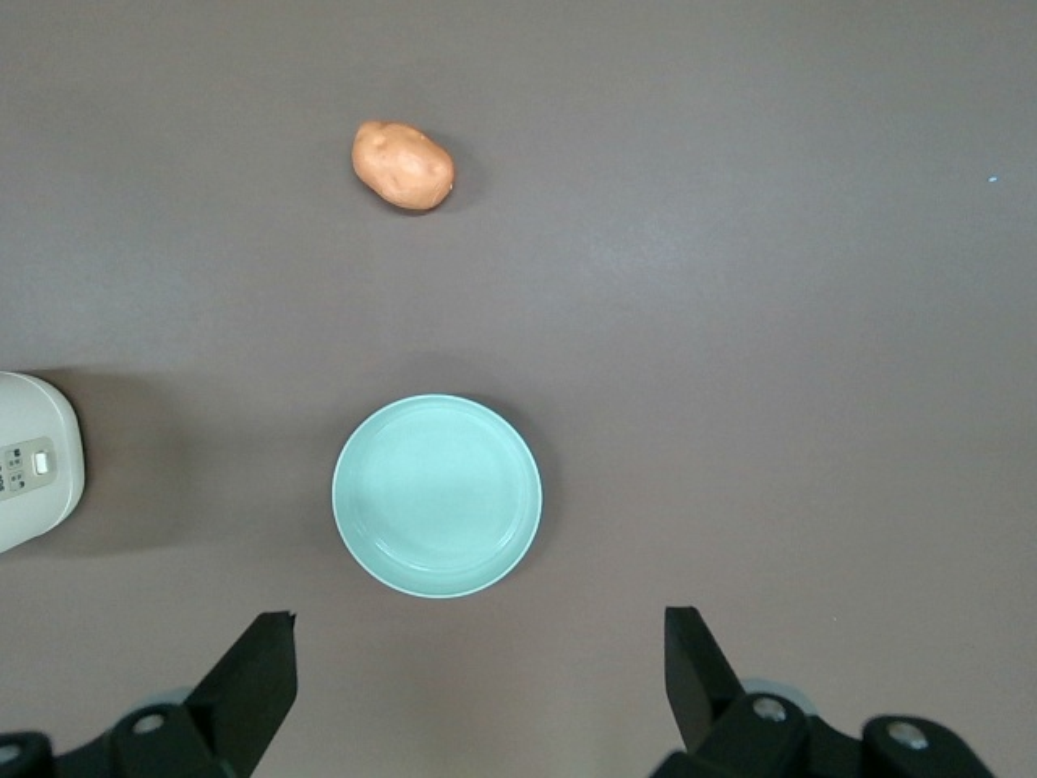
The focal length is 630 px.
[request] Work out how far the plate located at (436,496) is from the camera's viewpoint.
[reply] I'd say 61.0 centimetres.
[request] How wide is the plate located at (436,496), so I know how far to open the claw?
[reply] My estimate is 19.9 centimetres.
